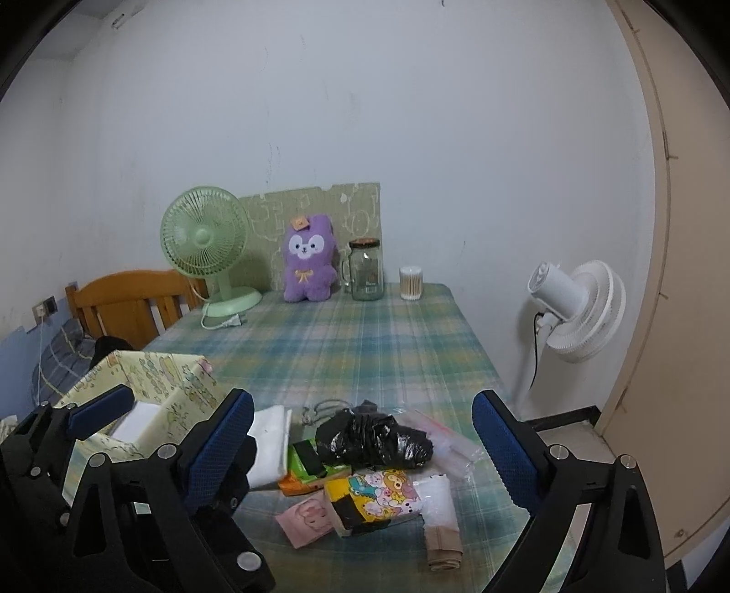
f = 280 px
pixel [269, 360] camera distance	0.458 m
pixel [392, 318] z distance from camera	0.574 m
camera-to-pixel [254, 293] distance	0.725 m
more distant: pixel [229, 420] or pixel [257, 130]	pixel [257, 130]
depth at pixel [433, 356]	0.436 m
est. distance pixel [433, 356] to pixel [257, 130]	0.721 m
